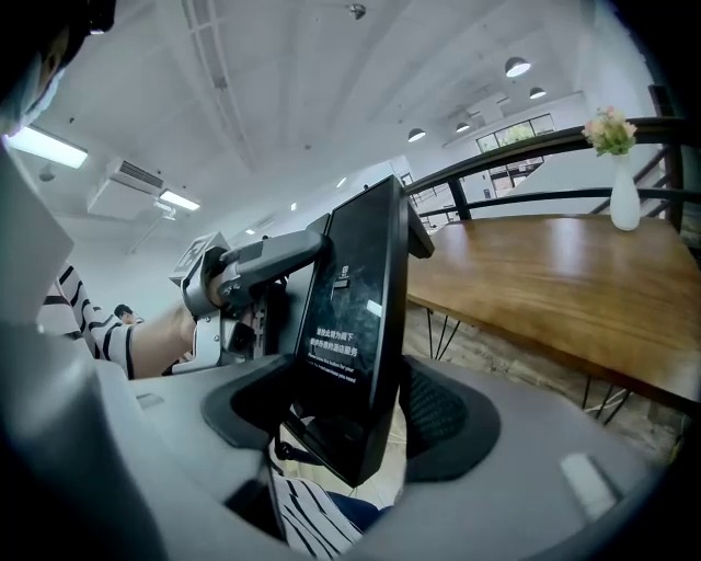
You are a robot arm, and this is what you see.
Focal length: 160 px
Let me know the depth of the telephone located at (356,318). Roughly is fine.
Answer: 104 mm.
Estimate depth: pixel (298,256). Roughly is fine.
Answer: 129 mm.
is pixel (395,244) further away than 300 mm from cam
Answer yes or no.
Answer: No.
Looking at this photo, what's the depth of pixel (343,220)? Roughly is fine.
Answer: 134 mm.
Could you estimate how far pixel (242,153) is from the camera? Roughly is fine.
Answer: 3150 mm.
